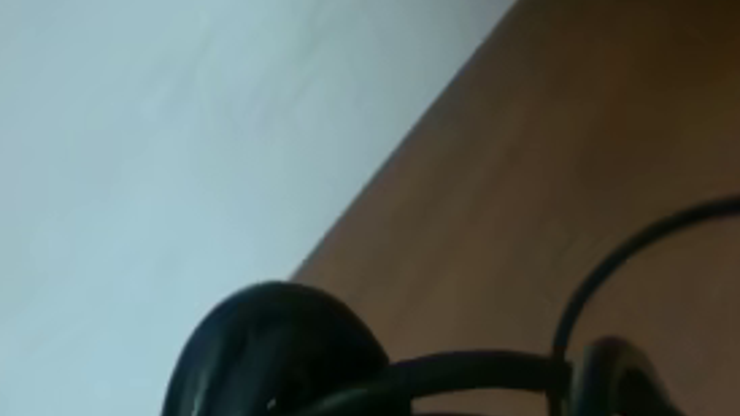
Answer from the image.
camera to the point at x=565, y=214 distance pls 63.8 centimeters
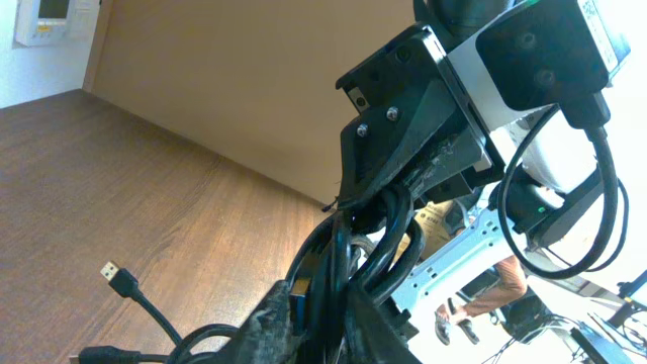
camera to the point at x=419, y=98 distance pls 15.9 centimeters
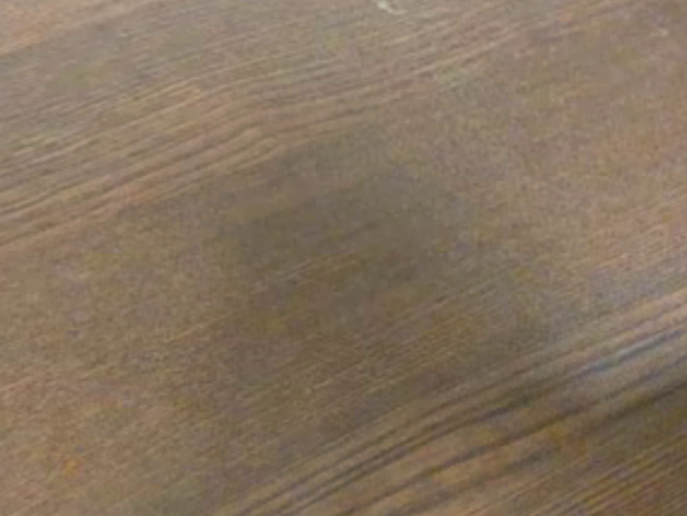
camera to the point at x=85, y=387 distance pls 28.6 centimeters
